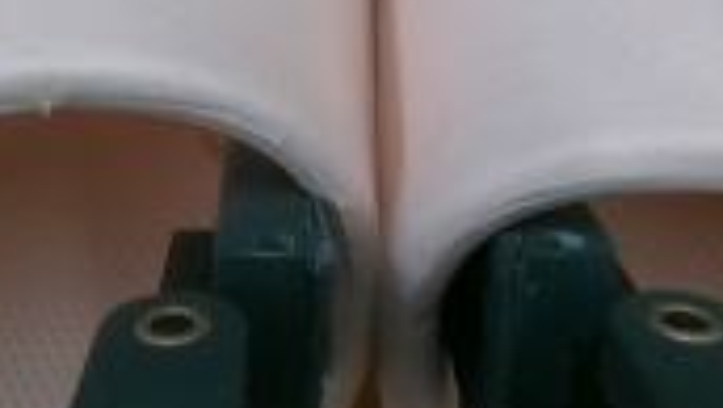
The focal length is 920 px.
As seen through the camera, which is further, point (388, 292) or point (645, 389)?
point (388, 292)

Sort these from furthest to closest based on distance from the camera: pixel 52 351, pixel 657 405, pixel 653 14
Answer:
1. pixel 52 351
2. pixel 653 14
3. pixel 657 405

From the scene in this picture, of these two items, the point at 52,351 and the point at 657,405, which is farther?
the point at 52,351

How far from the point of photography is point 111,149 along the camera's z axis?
0.533 ft

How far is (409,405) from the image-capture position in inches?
3.78

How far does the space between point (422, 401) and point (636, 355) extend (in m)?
0.03

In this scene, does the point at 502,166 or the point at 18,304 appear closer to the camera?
the point at 502,166

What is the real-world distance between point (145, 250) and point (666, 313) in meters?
0.11

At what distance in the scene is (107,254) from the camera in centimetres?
15.9

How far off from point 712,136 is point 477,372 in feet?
0.09

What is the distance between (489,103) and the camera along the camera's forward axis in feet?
0.28

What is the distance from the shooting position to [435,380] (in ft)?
0.31

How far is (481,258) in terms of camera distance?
8.2 cm

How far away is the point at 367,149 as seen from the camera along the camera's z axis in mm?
91

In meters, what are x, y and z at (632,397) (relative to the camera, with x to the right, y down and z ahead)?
(0.019, 0.014, 0.067)

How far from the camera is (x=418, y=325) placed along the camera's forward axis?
0.09 m

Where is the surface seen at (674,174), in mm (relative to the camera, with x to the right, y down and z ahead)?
(25, -3, 75)

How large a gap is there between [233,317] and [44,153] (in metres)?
0.10

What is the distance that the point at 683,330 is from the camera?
0.07m

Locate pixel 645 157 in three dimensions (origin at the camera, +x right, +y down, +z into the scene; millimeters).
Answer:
(23, -4, 76)

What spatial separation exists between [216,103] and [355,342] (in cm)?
3.0

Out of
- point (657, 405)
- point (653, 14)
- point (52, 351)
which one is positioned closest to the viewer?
point (657, 405)
